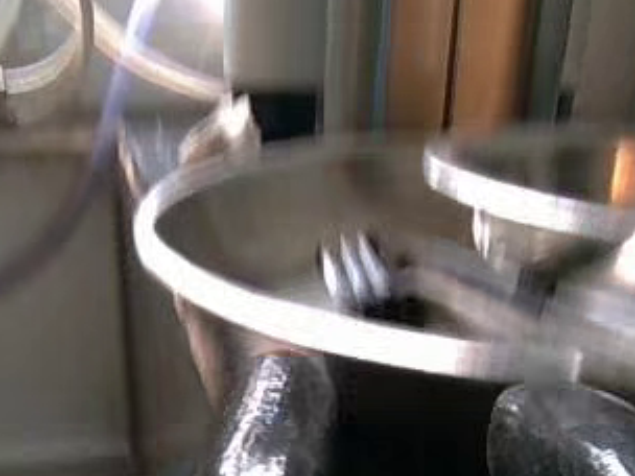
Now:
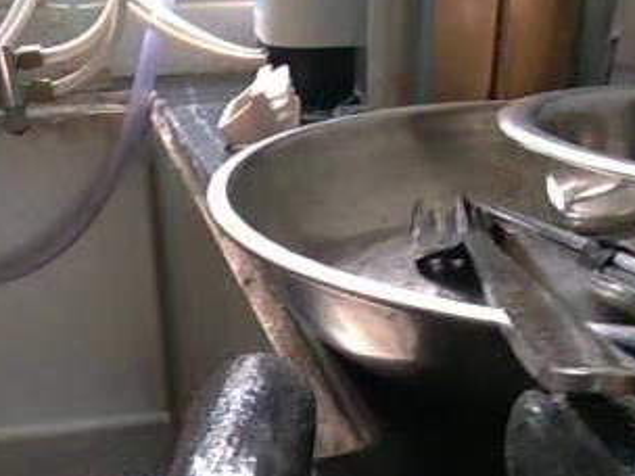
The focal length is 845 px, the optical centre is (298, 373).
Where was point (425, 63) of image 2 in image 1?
[379, 103]
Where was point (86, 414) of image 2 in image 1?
[50, 441]
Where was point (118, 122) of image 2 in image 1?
[85, 152]
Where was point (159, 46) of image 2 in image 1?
[128, 80]
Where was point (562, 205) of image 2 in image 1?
[484, 248]
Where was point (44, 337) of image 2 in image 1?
[9, 364]
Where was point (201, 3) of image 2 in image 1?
[170, 40]
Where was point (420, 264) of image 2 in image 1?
[353, 299]
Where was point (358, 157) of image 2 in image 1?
[298, 194]
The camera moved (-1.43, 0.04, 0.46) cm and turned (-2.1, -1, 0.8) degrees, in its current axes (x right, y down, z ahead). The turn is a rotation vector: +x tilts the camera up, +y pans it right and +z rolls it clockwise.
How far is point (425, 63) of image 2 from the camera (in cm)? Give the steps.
Match in image 1: (379, 103)
Lens distortion: small
With the camera's turn undone = (379, 103) rotated by (2.1, 1, -0.8) degrees = (391, 67)
Parallax in x = 391 - 425 = -34 px
Pixels from centre = 391 - 298 = 93 px
Depth = (focal length * move right - pixels from centre * move ahead) / parallax = (845 * (-1.43) - 93 * 0.46) / (-34) = (-1208.35 - 42.78) / (-34) = -1251.13 / (-34) = 36.8 cm
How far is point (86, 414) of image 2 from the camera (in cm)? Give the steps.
Match in image 1: (50, 441)
Lens distortion: small
With the camera's turn undone = (50, 441) rotated by (2.1, 1, -0.8) degrees = (67, 413)
Parallax in x = 67 - 86 = -19 px
Pixels from centre = 67 - 298 = -231 px
Depth = (focal length * move right - pixels from centre * move ahead) / parallax = (845 * (-1.43) - (-231) * 0.46) / (-19) = (-1208.35 - (-106.26)) / (-19) = -1102.09 / (-19) = 58.0 cm
